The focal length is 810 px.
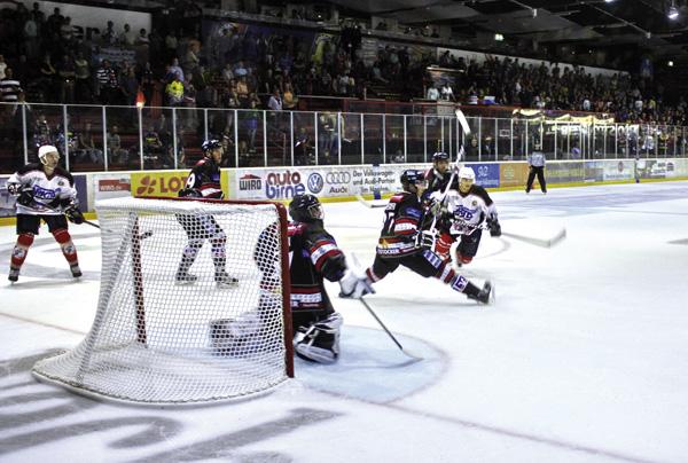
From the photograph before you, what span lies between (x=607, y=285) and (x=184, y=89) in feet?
37.7

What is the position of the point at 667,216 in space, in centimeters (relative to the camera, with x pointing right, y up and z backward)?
(577, 28, -1444)

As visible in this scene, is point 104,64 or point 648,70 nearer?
point 104,64

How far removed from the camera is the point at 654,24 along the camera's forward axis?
98.8 ft

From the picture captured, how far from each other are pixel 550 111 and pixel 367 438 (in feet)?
72.5

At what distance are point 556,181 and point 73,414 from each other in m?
22.3

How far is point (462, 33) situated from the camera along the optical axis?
103ft

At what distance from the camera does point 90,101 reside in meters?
15.5

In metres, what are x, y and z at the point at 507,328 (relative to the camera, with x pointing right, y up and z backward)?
(1.08, -0.64, -5.34)

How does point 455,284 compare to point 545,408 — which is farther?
point 455,284

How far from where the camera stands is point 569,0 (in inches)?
1000

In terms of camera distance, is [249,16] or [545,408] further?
[249,16]

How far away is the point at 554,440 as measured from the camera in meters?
3.21

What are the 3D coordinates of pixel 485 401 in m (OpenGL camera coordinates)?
(0.65, -0.78, -3.72)

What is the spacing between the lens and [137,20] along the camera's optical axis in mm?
20234

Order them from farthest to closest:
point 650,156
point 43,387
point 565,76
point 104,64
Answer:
point 565,76
point 650,156
point 104,64
point 43,387

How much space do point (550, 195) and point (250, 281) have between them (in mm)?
17360

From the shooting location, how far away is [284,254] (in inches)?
161

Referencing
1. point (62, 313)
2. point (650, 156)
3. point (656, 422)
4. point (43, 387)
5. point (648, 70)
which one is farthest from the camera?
point (648, 70)

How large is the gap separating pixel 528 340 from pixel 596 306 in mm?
1362

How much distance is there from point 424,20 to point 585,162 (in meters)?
7.68

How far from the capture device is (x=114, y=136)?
552 inches

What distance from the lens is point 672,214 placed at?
48.2 ft
